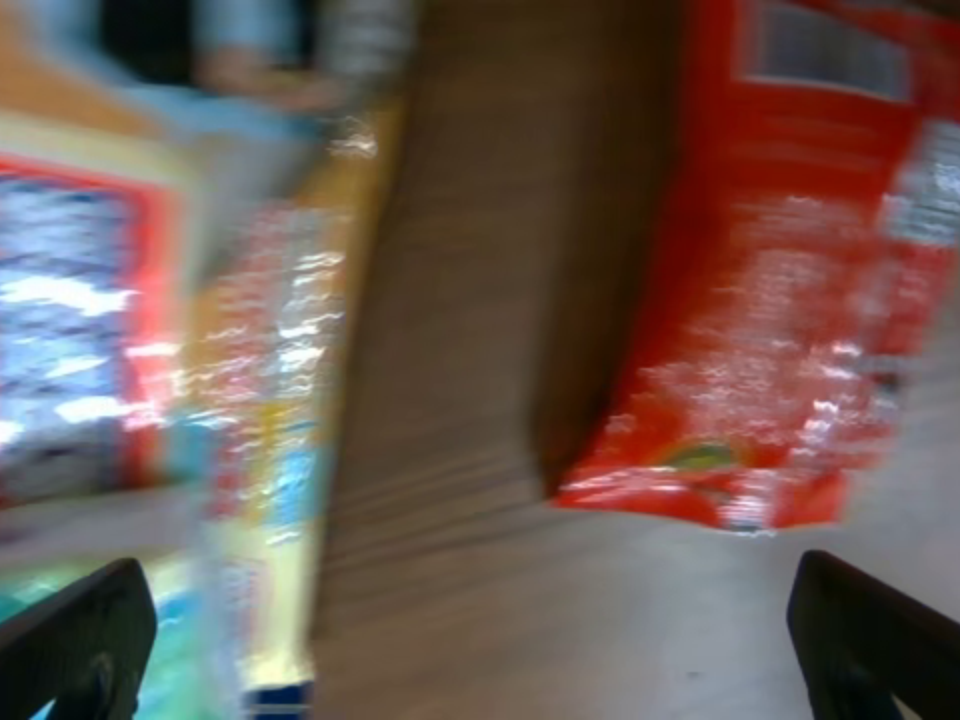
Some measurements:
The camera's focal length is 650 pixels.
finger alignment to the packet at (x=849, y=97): Right by 9.2 centimeters, then up by 6.1 centimeters.
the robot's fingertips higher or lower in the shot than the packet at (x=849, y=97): Lower.
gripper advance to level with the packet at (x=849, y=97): 10.1 centimeters.
